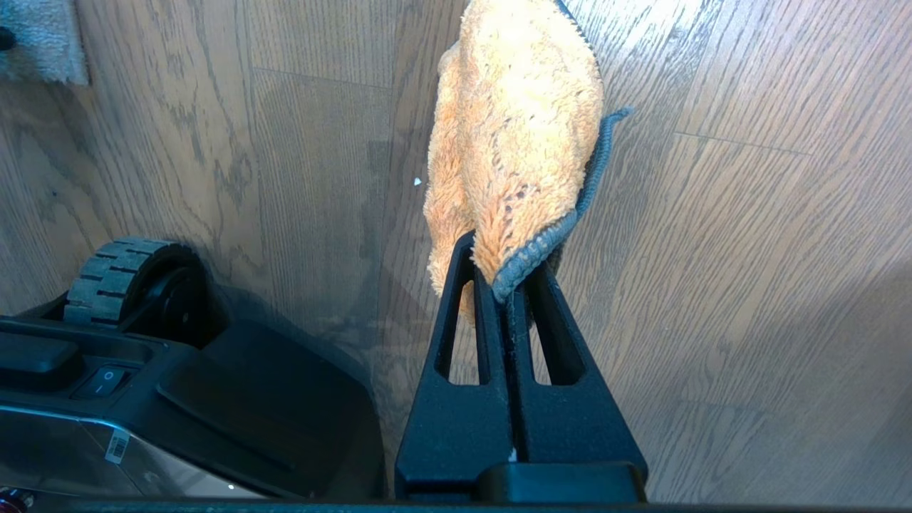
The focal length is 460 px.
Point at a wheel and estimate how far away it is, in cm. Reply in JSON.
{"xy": [125, 268], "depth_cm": 41.0}
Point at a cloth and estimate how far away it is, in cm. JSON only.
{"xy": [45, 59], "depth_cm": 40.2}
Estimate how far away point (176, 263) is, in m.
0.465
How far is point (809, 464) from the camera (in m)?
0.590
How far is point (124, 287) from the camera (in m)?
0.401
